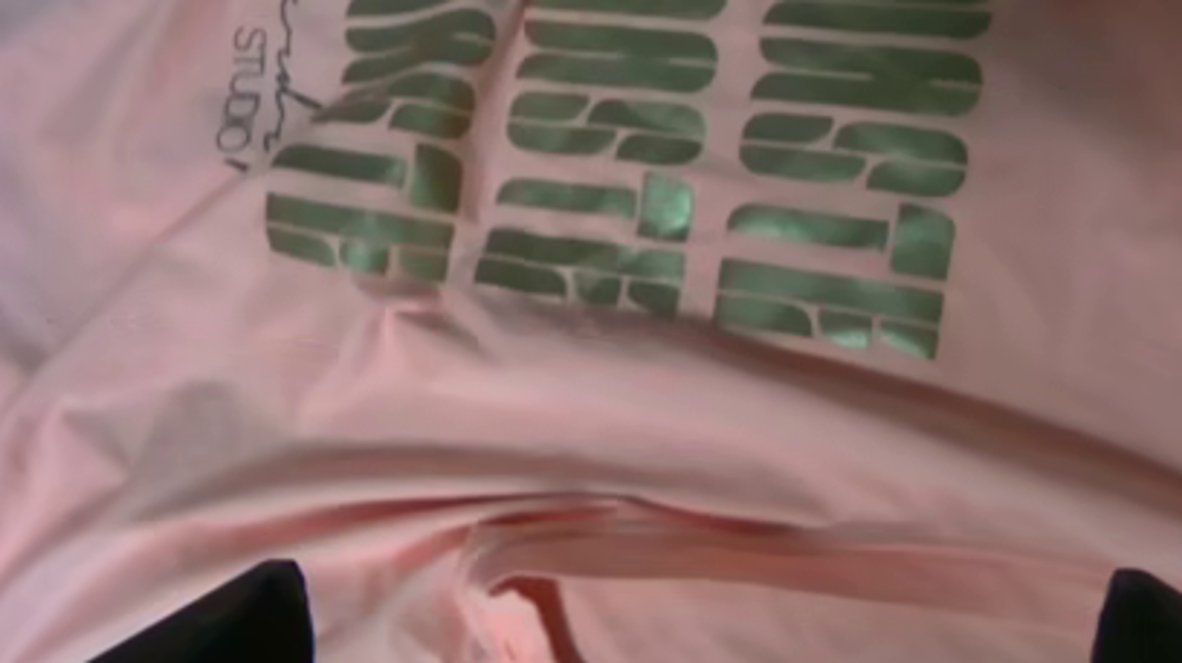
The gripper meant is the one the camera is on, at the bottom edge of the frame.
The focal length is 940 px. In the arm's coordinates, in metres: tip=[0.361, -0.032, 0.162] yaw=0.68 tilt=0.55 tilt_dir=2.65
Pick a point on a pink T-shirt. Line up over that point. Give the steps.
Pink T-shirt: pixel (624, 209)
Going straight down, the gripper lands at: (848, 467)
Error right in the picture: about -0.065 m
Error up in the picture: about 0.073 m
Picture right, in the arm's axes = (cos(yaw), sin(yaw)) = (cos(0.68), sin(0.68)) = (0.778, 0.629)
Picture up, in the arm's axes = (-sin(yaw), cos(yaw)) = (-0.629, 0.778)
Move = error right * picture right + error up * picture up = -0.065 * (0.778, 0.629) + 0.073 * (-0.629, 0.778) = (-0.096, 0.016) m
Target = tip + move = (0.361, -0.032) + (-0.096, 0.016) = (0.265, -0.016) m
Distance to move = sqrt((-0.096)^2 + 0.016^2) = 0.097 m
Lined up before the move (within 0.02 m)? 0.097 >= 0.02, so no
